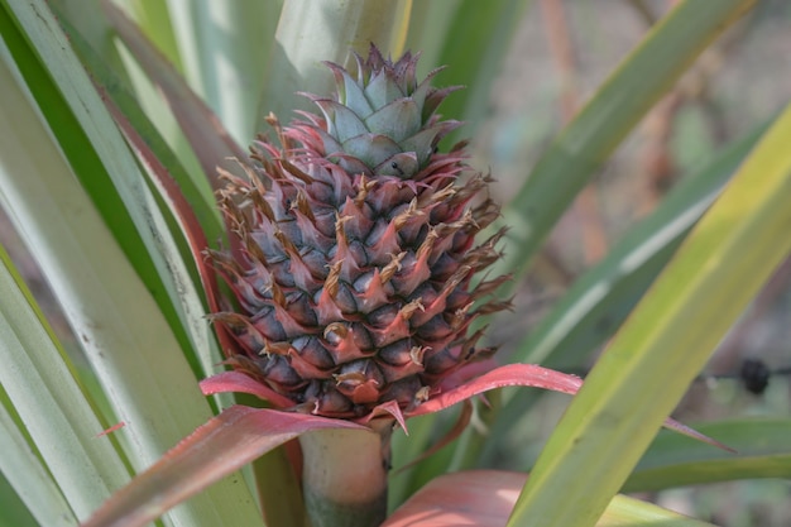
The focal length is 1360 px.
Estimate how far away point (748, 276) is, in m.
0.387
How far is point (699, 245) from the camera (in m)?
0.394
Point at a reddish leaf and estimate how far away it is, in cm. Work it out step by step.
Pixel: (536, 382)
Opposite edges: (407, 412), (733, 450)
Apparent size = sqrt((733 - 407)^2 + (450 - 412)^2) = 328 px
Physical size: about 12.0 cm
Distance = focal length * physical size / apparent size = 1360 * 12.0 / 328 = 49.8 cm
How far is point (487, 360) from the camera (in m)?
0.571
